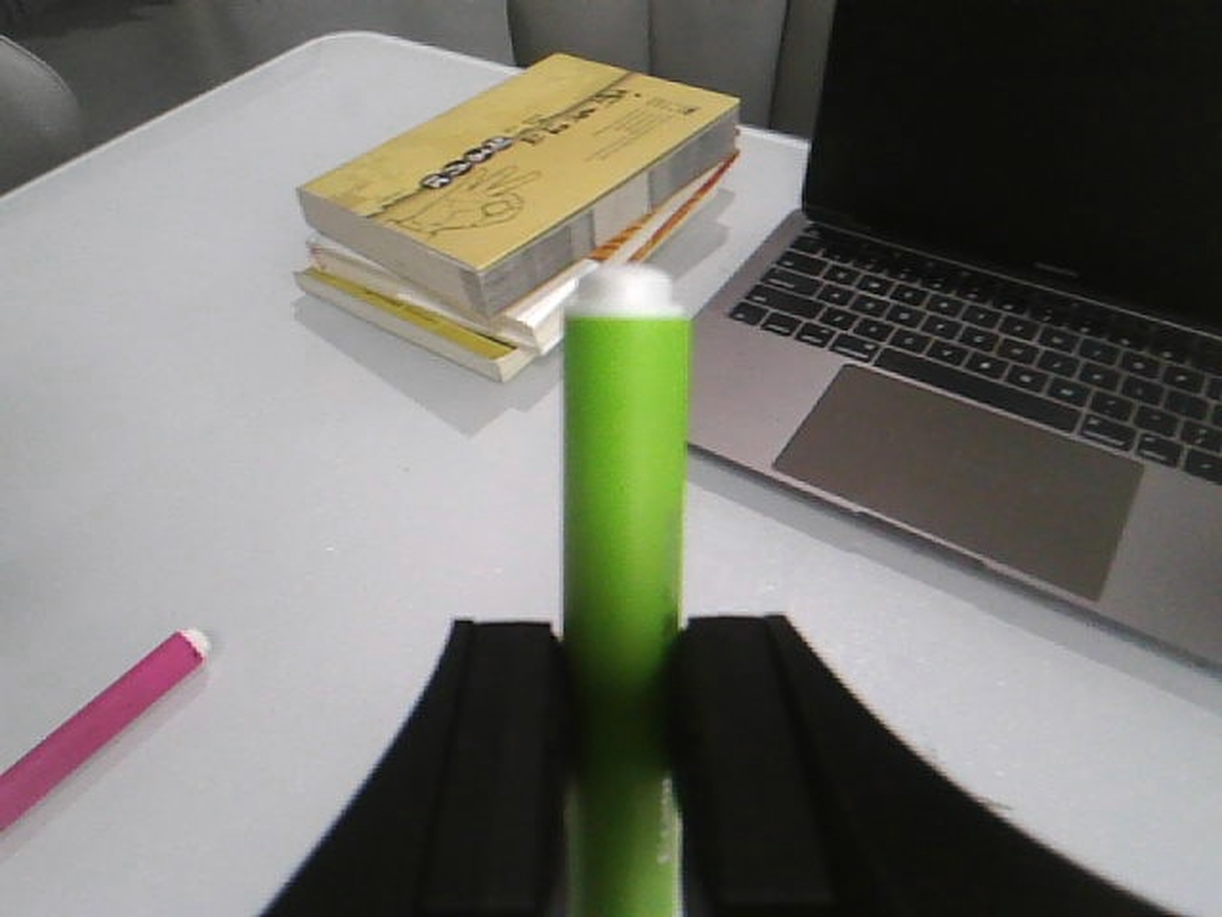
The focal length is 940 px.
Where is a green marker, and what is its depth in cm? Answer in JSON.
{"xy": [625, 333], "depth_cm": 9.7}
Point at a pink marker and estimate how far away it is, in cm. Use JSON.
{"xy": [100, 721], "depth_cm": 33.8}
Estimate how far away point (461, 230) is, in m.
0.458
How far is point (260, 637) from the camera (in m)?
0.378
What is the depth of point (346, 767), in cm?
33.7
